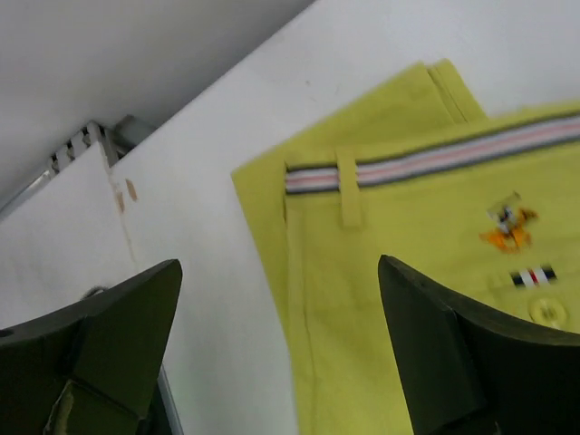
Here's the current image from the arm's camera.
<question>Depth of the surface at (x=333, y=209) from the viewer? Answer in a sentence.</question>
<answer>The z-distance from the camera to the surface at (x=333, y=209) is 11.0 in.</answer>
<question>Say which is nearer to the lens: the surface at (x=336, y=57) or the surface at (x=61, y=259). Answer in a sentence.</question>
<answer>Between the surface at (x=336, y=57) and the surface at (x=61, y=259), the one that comes first in depth is the surface at (x=336, y=57).</answer>
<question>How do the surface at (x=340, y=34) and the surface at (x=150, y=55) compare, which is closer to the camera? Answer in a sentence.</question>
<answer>Checking the surface at (x=340, y=34) against the surface at (x=150, y=55), the one with less depth is the surface at (x=340, y=34).</answer>
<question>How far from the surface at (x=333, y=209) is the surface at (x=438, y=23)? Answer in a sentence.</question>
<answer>The distance of the surface at (x=438, y=23) from the surface at (x=333, y=209) is about 6.9 in.</answer>
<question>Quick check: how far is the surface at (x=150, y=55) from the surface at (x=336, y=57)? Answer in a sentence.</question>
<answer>Between the surface at (x=150, y=55) and the surface at (x=336, y=57), the distance is 7.9 in.</answer>
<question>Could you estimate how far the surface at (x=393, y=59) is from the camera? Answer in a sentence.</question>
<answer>The photo places the surface at (x=393, y=59) at a depth of 11.7 in.</answer>
